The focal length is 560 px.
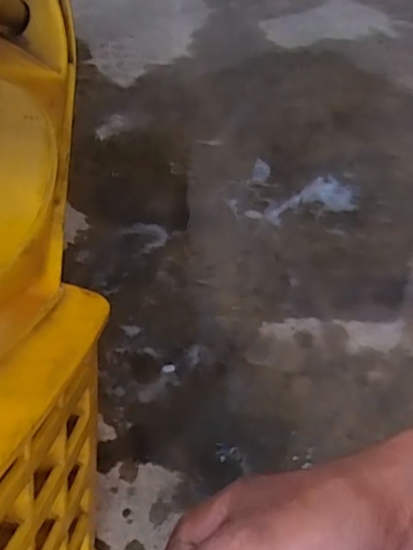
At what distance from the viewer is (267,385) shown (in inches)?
18.26

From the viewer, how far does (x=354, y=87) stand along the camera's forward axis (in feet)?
2.055

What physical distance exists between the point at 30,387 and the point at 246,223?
1.080ft

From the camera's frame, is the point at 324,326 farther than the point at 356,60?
No

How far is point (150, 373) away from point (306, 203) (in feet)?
0.723

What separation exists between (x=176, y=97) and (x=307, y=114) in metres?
0.148

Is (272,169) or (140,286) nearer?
(140,286)

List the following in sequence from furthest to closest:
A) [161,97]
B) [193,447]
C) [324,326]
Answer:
1. [161,97]
2. [324,326]
3. [193,447]

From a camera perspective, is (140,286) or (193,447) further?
(140,286)

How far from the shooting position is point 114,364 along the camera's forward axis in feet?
1.550

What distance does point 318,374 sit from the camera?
468 millimetres

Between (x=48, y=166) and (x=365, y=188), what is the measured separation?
0.361 metres

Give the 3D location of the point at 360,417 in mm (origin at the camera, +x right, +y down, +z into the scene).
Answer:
(117, 107, 451)

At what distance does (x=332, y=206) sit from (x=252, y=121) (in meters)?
0.136

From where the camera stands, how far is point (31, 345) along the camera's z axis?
270 mm

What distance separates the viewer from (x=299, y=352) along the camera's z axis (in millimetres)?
477

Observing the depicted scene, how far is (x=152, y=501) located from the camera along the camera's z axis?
1.398ft

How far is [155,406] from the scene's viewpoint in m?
0.455

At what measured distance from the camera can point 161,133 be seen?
59.6cm

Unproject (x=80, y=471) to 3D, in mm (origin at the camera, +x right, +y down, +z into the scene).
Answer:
(-73, 111, 337)

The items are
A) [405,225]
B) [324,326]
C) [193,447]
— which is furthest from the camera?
[405,225]

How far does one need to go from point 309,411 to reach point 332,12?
1.677 feet

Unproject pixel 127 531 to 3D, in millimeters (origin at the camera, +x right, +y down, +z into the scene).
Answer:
(-56, 176, 417)
